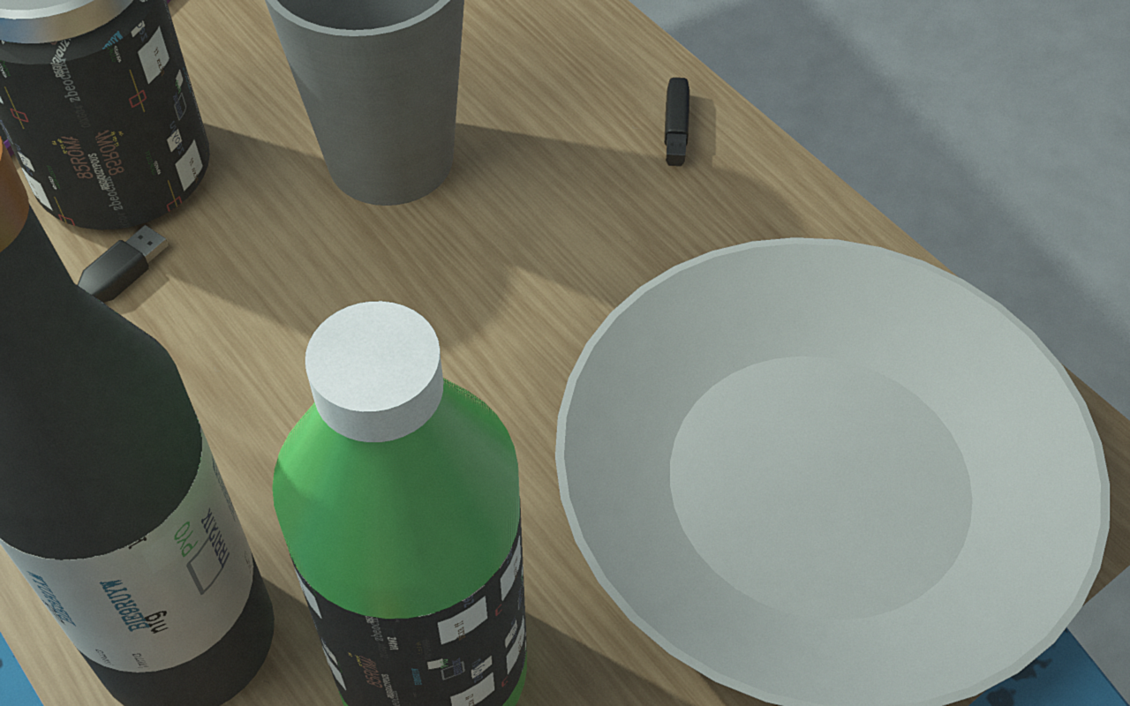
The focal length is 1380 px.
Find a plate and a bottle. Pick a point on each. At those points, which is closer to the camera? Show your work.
Plate: pixel (832, 476), depth: about 49.2 cm
Bottle: pixel (403, 520), depth: about 32.6 cm
Comparison: 32.6 < 49.2
Closer to the camera: bottle
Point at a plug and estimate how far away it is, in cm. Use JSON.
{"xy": [122, 265], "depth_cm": 53.7}
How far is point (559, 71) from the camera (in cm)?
61.4
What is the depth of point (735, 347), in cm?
52.0
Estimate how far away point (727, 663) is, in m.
0.434
